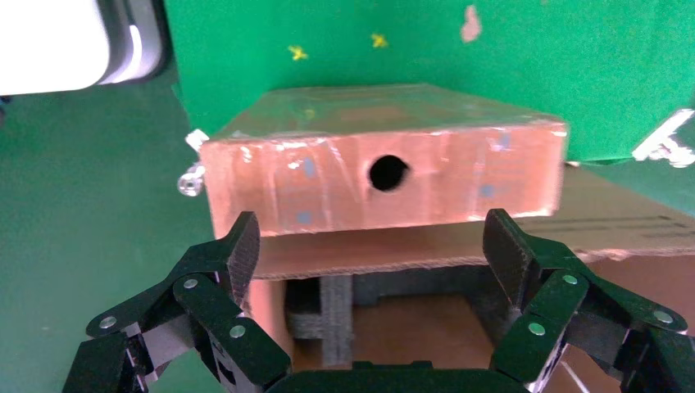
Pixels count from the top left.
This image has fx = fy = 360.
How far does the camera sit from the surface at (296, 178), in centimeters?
21.4 cm

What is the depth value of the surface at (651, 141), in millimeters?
422 mm

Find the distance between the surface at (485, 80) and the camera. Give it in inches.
15.6 in

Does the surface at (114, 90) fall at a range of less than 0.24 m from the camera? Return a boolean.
false

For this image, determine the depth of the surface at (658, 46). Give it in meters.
0.381 m

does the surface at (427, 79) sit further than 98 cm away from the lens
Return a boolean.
false

